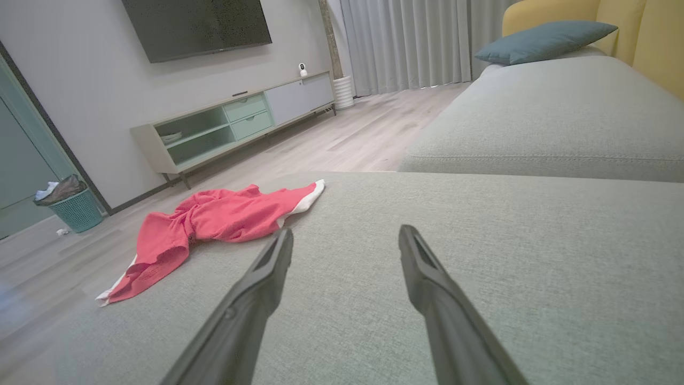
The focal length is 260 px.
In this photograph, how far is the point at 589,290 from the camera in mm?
169

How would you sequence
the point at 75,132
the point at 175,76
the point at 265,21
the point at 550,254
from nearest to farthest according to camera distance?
the point at 550,254, the point at 75,132, the point at 175,76, the point at 265,21

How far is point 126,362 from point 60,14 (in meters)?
2.402

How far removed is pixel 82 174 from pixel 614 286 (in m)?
2.478

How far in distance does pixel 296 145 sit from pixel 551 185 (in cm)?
220.8

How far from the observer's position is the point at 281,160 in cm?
204.7

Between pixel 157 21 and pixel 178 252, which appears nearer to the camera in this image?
pixel 178 252

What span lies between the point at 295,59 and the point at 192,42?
1242 mm

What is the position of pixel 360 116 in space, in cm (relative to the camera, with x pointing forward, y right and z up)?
(274.2, 18.9, 101.4)

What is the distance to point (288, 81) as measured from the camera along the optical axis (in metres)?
2.534

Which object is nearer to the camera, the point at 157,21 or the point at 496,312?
the point at 496,312

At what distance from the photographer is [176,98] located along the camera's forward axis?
210.8cm

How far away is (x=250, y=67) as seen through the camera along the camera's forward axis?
260.3 centimetres

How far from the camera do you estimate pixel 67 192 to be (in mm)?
1611

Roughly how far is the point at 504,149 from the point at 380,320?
453 millimetres

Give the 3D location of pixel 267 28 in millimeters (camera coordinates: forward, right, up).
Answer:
(2581, -745, 1848)

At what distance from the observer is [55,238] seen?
1729mm

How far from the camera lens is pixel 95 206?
1747 mm

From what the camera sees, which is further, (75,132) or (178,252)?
(75,132)

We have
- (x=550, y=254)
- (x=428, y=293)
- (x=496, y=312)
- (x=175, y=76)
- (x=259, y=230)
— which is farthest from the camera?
(x=175, y=76)

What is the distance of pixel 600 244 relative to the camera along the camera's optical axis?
0.650ft

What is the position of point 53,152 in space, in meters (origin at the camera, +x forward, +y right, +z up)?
(1.587, -1.840, 0.395)

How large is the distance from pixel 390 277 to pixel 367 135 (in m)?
1.987
